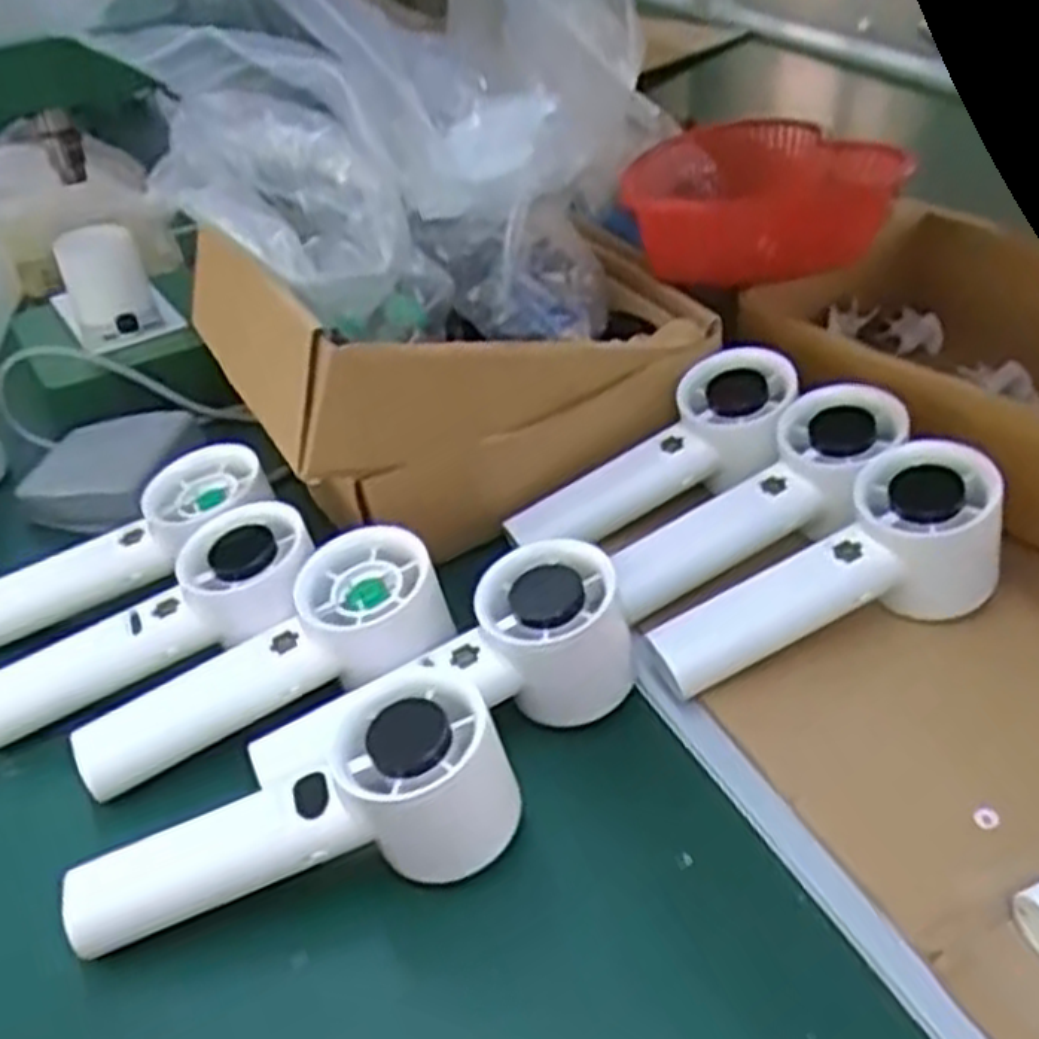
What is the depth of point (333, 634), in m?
0.423
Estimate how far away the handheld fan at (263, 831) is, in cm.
38.6
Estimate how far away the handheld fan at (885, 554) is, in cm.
45.7
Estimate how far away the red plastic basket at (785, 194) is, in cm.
60.5
